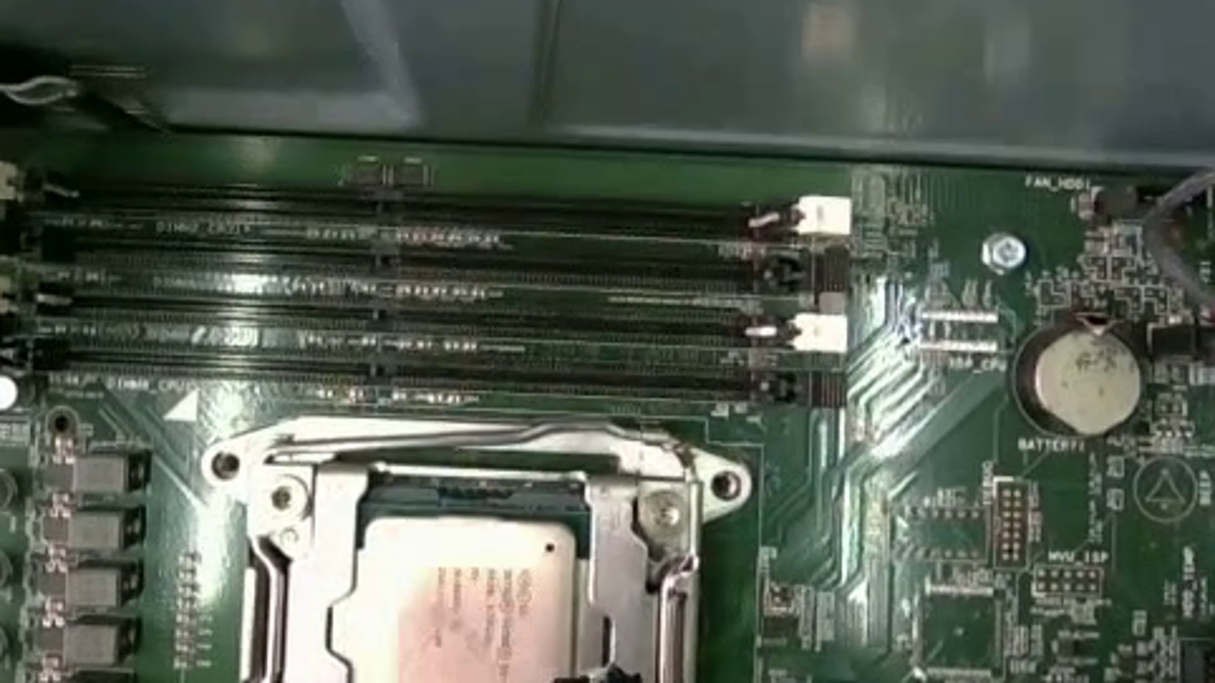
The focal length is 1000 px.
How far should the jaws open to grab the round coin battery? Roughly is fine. About 0.02 meters.
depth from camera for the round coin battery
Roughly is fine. Roughly 0.18 meters from the viewpoint.
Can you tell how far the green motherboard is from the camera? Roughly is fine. It's roughly 0.19 meters from the lens.
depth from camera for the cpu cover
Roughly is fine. Somewhere near 0.18 meters.
